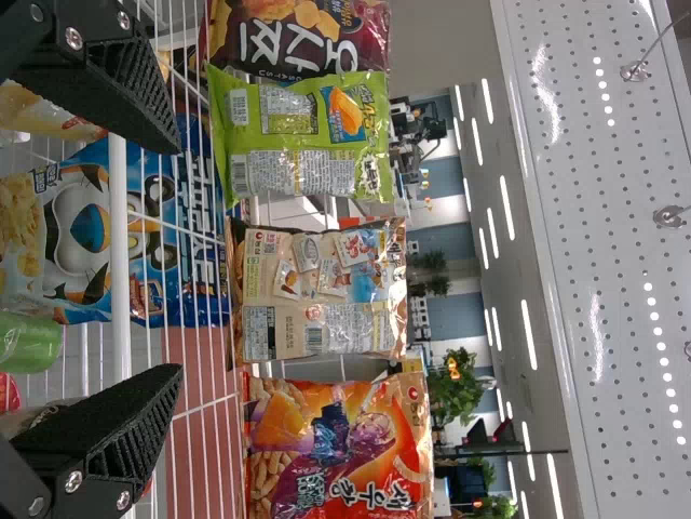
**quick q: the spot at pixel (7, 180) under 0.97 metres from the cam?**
yes

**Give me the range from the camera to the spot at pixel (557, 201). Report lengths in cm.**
about 49.0 centimetres

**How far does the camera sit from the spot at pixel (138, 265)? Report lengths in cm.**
about 49.3 centimetres

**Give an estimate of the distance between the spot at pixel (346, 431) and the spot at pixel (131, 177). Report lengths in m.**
about 0.382 metres

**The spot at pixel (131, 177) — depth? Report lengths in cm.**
about 49.9 centimetres

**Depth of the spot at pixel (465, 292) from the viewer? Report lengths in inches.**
about 287.7 inches

